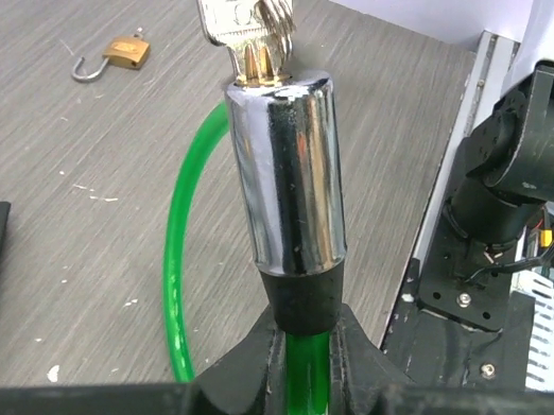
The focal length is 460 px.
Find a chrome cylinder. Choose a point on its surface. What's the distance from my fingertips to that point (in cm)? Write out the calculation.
Where the fingertips would meet: at (304, 312), depth ≈ 14.9 cm
Chrome cylinder: at (281, 114), depth ≈ 8.5 cm
Ahead = object depth - fingertip depth = 8.5 - 14.9 = -6.4 cm
Right of the fingertips ≈ -0.3 cm
Down from the fingertips ≈ -4.5 cm
Distance = √(ahead² + right² + down²) = √((-6.4)² + (-0.3)² + (-4.5)²) = 7.8 cm
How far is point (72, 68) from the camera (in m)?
0.442
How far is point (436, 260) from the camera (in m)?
0.370
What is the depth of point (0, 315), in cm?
30.8
